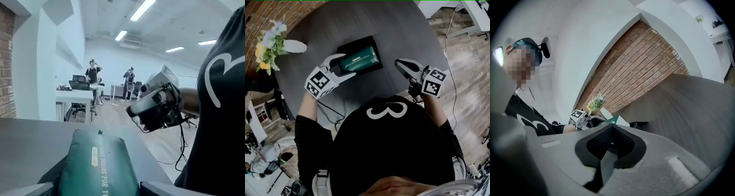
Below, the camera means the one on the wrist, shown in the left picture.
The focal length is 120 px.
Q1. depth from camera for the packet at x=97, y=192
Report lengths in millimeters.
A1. 67 millimeters

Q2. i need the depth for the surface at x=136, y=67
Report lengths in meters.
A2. 5.907 meters

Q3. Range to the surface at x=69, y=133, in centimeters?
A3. 46.4 centimeters

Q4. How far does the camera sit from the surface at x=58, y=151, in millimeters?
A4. 326 millimeters

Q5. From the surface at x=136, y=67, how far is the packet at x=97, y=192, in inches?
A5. 239.3 inches

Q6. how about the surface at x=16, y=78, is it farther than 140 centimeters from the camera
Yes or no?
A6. no

